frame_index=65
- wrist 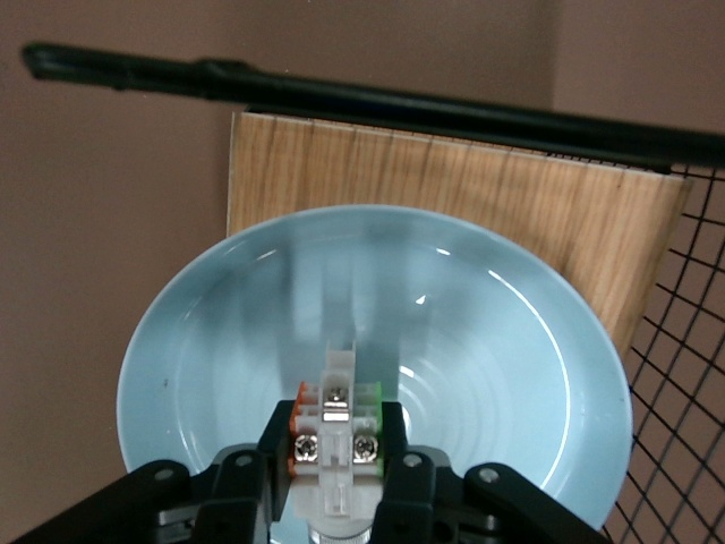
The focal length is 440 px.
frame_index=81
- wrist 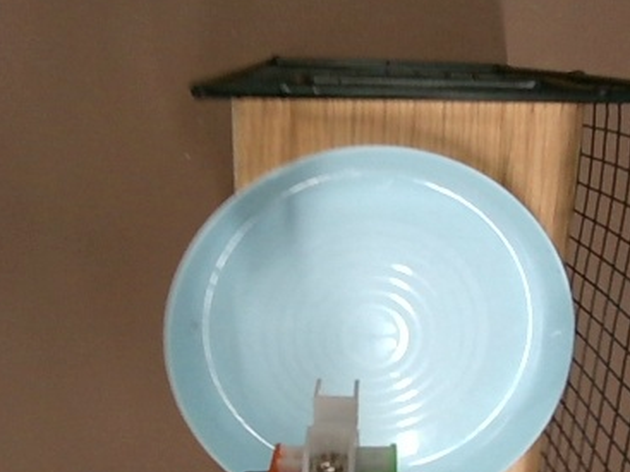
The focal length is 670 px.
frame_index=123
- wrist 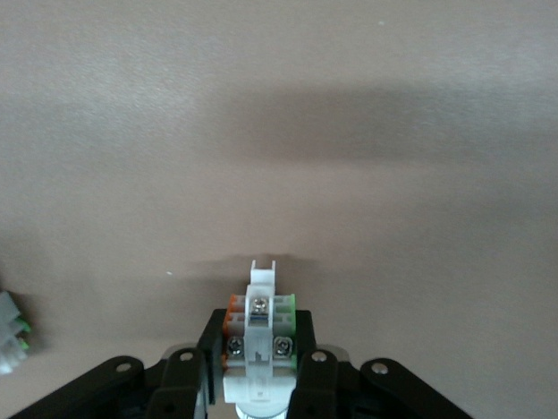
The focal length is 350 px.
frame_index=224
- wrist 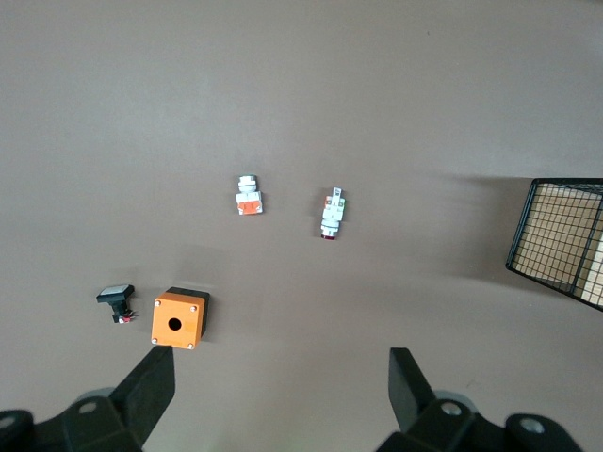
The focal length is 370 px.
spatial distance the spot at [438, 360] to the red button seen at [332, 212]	331 mm
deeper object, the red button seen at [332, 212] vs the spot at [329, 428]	the spot at [329, 428]
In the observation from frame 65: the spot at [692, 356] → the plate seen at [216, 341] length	346 mm
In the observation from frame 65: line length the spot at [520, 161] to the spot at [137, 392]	158 mm
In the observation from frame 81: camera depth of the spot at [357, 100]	292 mm
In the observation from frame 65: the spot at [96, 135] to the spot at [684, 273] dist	423 mm
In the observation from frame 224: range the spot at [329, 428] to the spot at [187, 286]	368 mm
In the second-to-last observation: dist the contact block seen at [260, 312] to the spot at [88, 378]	62 mm
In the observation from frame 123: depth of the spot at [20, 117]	151 mm
